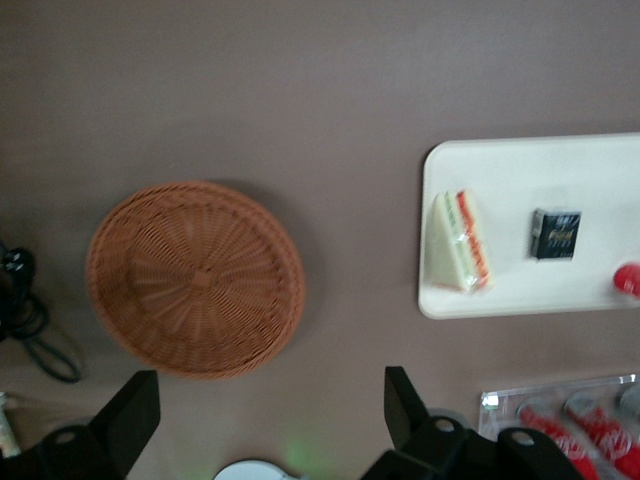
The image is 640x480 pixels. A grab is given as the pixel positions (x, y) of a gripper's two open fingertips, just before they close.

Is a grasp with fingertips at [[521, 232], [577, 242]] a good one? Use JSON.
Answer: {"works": true}

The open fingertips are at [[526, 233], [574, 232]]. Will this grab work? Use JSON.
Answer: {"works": true}

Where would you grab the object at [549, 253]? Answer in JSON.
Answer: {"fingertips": [[526, 222], [575, 203]]}

